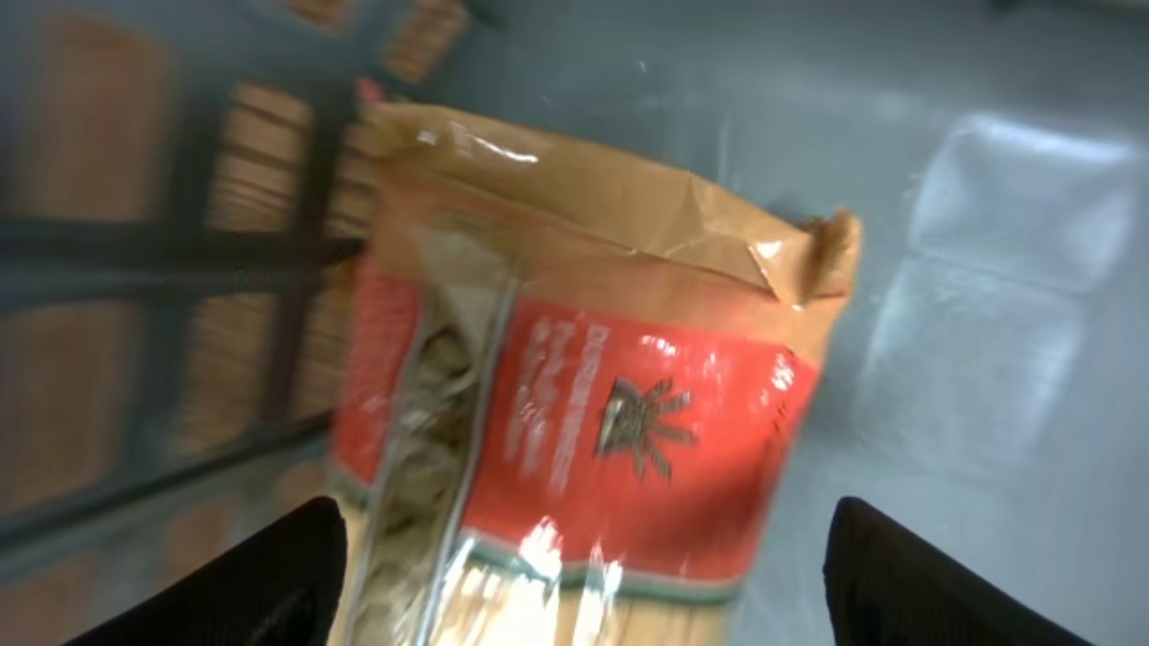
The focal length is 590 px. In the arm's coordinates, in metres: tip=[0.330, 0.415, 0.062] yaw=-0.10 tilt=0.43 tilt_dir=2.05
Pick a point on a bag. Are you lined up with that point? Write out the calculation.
Bag: at (596, 307)
Where the gripper would land: (573, 528)
Error right in the picture ~ 0.003 m
Error up in the picture ~ 0.037 m
Picture right, in the arm's axes = (cos(yaw), sin(yaw)) = (cos(-0.10), sin(-0.10)) = (0.995, -0.100)
Picture up, in the arm's axes = (-sin(yaw), cos(yaw)) = (0.100, 0.995)
Move = error right * picture right + error up * picture up = 0.003 * (0.995, -0.100) + 0.037 * (0.100, 0.995) = (0.007, 0.037) m
Target = tip + move = (0.330, 0.415) + (0.007, 0.037) = (0.337, 0.452) m
Distance to move = sqrt(0.007**2 + 0.037**2) = 0.038 m
Lined up (within 0.02 m)? 0.038 >= 0.02, so no
